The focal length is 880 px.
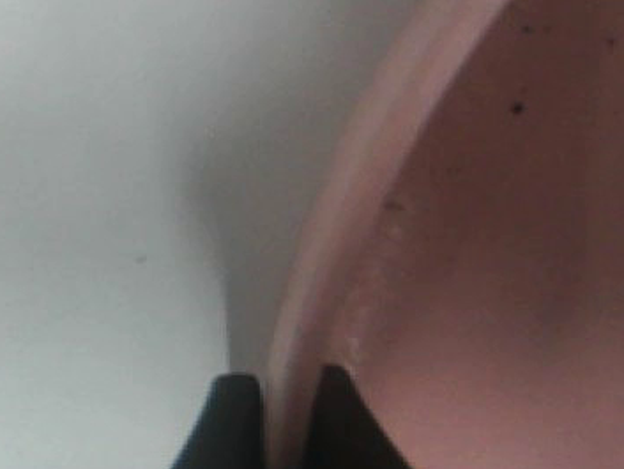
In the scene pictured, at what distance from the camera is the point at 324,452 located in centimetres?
9.6

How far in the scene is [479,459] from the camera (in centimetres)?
14.0

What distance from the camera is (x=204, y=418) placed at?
0.342ft

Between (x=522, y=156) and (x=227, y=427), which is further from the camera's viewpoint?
(x=522, y=156)

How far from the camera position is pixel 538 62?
11.6 cm

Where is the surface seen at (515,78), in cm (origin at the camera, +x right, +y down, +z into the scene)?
(2.6, -2.0, 11.6)

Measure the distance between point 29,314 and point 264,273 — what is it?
0.112 feet

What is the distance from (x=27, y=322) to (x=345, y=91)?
0.056 metres

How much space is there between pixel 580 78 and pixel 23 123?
0.073 meters

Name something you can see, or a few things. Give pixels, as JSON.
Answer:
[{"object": "pink round plate", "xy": [578, 259]}]

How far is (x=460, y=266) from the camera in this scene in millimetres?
126

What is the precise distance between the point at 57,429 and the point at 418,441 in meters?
0.055

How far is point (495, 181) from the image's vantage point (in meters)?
0.122

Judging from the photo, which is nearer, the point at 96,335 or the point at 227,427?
the point at 227,427

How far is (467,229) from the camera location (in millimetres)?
124

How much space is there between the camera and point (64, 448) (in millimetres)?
137

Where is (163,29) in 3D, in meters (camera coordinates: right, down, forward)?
(-0.019, -0.026, 0.109)
